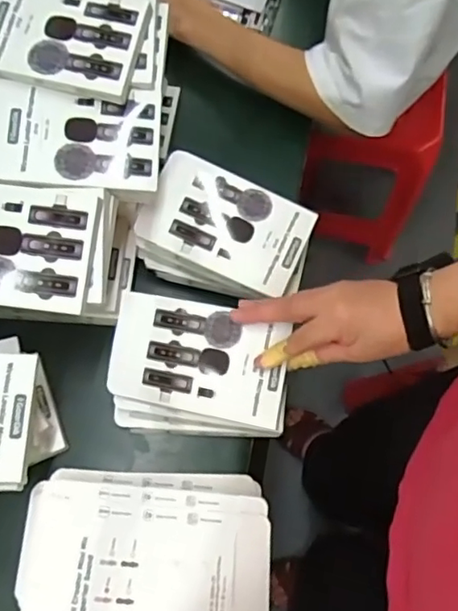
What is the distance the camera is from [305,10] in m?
0.831

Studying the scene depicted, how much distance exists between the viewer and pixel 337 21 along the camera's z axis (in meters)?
0.599

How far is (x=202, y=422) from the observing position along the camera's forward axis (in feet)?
1.865

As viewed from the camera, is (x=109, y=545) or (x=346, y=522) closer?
(x=109, y=545)

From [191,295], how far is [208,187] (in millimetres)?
123

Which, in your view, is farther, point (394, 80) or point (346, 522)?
point (346, 522)

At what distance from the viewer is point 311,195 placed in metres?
1.561

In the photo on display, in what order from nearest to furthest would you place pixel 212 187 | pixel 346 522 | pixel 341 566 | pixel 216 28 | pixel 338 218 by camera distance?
pixel 212 187
pixel 216 28
pixel 341 566
pixel 346 522
pixel 338 218

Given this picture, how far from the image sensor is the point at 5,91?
0.509 metres

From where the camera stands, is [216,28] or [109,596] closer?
[109,596]

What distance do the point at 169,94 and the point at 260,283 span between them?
0.288 m

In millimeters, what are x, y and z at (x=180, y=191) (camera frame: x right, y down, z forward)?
(-50, -118, 585)

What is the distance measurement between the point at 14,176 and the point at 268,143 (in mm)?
341

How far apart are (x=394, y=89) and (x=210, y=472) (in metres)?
0.441

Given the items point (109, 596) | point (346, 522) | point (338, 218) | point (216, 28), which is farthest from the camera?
point (338, 218)

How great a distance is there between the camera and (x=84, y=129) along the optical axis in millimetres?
510

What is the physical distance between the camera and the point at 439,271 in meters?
0.498

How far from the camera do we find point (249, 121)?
0.727 meters

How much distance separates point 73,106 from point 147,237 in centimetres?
14.5

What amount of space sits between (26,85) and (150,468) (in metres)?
0.384

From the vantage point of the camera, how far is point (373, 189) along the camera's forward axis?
154.2 centimetres

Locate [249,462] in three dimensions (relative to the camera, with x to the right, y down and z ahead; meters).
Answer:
(0.021, 0.158, 0.592)

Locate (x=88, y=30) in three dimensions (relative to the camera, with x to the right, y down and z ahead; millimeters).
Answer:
(-126, -247, 503)
